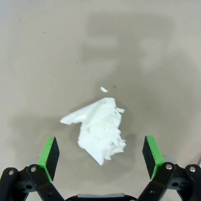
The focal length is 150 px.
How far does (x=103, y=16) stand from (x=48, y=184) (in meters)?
0.138

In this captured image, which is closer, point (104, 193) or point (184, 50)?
point (184, 50)

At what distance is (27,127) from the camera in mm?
176

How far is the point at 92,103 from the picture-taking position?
0.154 meters

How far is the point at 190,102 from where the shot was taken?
14.0 centimetres

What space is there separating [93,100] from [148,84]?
0.184 ft

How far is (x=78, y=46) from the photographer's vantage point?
0.136m

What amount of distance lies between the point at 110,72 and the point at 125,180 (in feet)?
0.474

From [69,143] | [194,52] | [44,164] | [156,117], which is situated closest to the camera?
[44,164]

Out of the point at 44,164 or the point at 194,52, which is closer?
the point at 44,164

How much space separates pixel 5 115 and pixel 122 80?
0.155m

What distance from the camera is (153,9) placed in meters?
0.115

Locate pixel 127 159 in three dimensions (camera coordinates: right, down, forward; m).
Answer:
(0.031, 0.070, 0.173)

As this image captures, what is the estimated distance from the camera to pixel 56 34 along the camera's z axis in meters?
0.135

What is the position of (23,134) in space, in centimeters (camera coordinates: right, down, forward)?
(-10.3, 4.4, 18.2)

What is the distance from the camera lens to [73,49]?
13.8 centimetres

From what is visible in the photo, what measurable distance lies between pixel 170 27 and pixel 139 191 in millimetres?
216

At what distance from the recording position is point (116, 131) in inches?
5.33

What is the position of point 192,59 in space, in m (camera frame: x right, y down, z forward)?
(0.089, -0.041, 0.125)

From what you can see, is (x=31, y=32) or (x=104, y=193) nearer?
(x=31, y=32)

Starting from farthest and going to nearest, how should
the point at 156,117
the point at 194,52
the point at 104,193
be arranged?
the point at 104,193, the point at 156,117, the point at 194,52

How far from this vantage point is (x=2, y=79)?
0.520 ft

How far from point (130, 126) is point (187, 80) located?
7.7 cm
